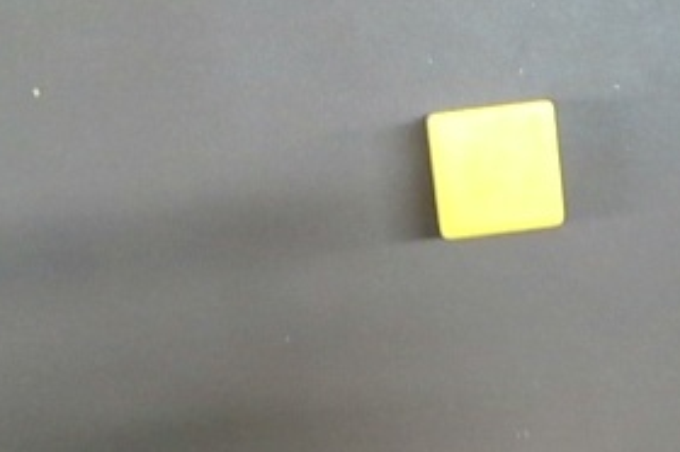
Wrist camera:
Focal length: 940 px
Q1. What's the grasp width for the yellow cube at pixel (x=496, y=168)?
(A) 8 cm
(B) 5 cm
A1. B

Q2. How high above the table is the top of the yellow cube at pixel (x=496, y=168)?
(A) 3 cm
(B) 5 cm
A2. B

